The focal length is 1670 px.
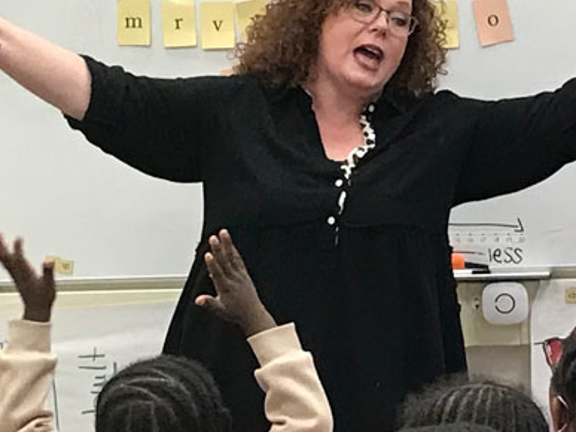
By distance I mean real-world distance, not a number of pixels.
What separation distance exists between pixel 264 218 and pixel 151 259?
766 mm

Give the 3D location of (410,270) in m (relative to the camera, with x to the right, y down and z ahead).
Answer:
(0.20, 0.09, 2.72)

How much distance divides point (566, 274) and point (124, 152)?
103cm

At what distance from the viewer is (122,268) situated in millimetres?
3455

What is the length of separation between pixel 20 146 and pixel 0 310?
341mm

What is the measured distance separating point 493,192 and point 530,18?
65 cm

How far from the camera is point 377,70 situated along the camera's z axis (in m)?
2.79

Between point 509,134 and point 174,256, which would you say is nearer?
point 509,134

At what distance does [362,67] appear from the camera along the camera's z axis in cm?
278

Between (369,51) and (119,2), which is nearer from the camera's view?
(369,51)

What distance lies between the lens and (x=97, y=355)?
347 centimetres

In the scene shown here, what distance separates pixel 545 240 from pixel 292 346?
1.46 m

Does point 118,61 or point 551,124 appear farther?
point 118,61

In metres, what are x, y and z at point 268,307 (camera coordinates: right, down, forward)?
(-0.03, 0.15, 2.72)

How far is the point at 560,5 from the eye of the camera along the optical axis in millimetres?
3357

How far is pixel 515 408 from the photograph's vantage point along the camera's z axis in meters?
1.72

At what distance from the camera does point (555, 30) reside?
3.36 m

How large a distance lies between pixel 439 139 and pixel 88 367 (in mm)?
1071

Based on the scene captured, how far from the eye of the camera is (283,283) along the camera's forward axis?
2719mm

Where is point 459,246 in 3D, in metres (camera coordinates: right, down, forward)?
(0.35, 0.06, 3.38)

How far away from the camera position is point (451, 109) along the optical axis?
2.80m
